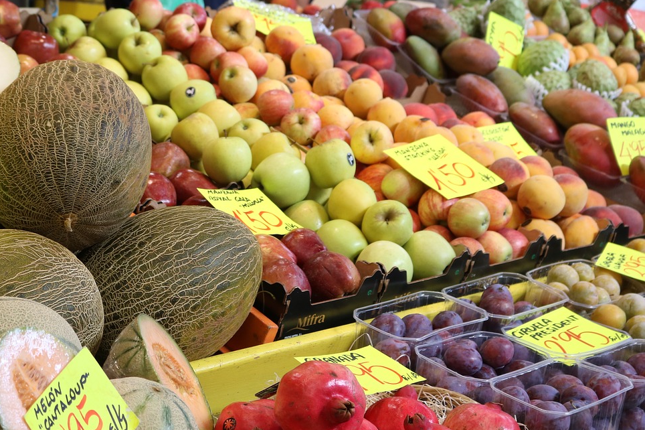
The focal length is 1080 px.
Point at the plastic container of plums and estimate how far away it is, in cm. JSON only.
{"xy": [565, 414], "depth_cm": 115.8}
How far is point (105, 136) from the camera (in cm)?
114.0
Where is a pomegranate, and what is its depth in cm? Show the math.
Pixel: (318, 404)
Edge pixels: (273, 411), (365, 396)
Apparent size = sqrt((365 - 273)**2 + (411 - 396)**2) = 93 px
Actual size ~ 9.0 cm
Depth = focal length * actual size / apparent size = 1080 * 9.0 / 93 = 104.5 cm
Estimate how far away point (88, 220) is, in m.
1.169
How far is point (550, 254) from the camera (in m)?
1.672
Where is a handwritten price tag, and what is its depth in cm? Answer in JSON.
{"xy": [81, 420], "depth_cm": 85.3}
